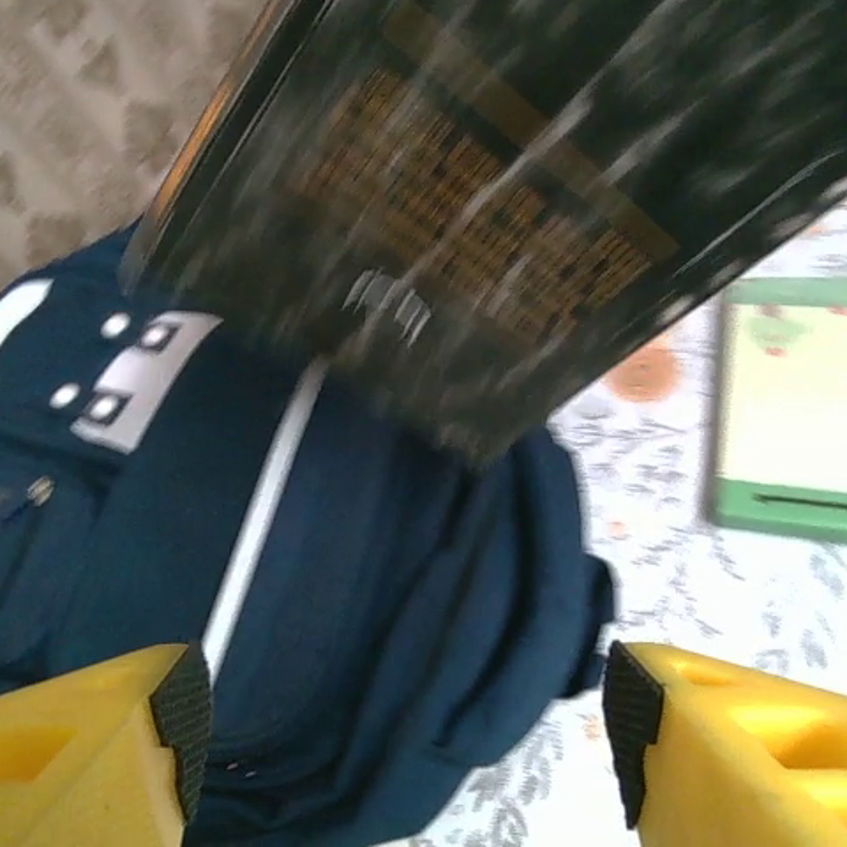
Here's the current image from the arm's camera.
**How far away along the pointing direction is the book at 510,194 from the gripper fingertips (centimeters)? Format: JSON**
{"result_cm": 12.9}

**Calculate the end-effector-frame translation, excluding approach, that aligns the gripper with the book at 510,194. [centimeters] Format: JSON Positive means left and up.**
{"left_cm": -3.0, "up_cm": 4.6}

